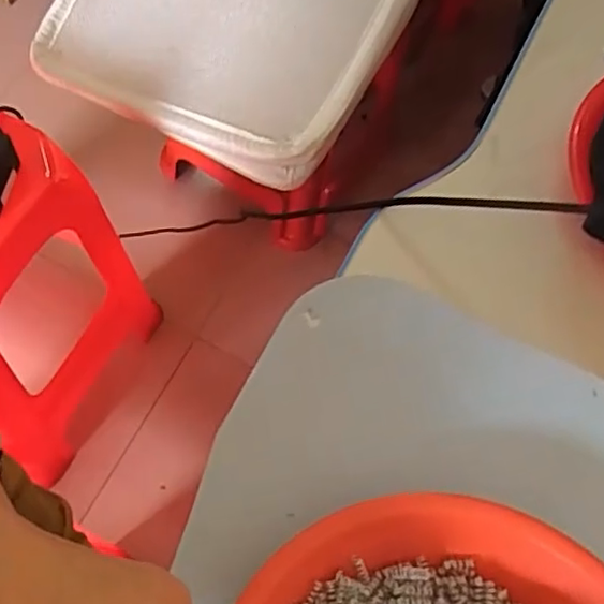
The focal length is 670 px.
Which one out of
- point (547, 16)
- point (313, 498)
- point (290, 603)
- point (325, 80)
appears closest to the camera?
point (290, 603)

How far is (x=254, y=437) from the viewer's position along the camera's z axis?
0.324 meters

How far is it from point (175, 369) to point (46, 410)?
0.268 meters

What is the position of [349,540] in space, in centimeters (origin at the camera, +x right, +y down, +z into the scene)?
(1.9, 10.4, 29.7)

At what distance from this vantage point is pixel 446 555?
12.16 inches

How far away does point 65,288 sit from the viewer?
1.010m

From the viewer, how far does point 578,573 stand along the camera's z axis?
0.995 ft

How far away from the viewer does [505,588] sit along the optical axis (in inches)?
12.12

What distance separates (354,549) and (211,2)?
2.232 ft

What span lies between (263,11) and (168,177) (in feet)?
1.413

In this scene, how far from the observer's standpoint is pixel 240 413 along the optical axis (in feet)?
1.074

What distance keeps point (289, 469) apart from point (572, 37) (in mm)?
417

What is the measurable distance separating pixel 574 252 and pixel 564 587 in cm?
22.6

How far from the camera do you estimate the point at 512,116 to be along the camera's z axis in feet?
1.700

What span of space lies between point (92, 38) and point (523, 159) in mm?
546

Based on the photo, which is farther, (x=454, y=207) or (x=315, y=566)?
(x=454, y=207)

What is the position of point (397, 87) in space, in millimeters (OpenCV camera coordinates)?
(167, -396, 1284)

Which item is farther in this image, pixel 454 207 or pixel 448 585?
pixel 454 207

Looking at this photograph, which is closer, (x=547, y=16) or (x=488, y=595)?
(x=488, y=595)

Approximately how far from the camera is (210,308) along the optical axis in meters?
1.062

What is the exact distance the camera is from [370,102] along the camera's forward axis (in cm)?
128.5

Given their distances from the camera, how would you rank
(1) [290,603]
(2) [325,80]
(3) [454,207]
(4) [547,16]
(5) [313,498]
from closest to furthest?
(1) [290,603] → (5) [313,498] → (3) [454,207] → (4) [547,16] → (2) [325,80]

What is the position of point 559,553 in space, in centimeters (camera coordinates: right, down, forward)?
(10.8, 10.8, 30.4)
